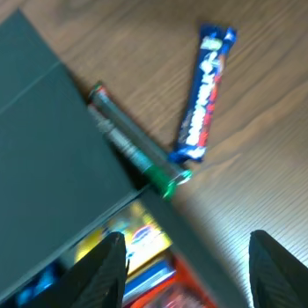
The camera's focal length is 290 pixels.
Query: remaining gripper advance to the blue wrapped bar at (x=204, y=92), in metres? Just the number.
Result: 0.216
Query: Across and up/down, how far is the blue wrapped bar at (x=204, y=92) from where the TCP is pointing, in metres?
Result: 0.019 right, then 0.002 up
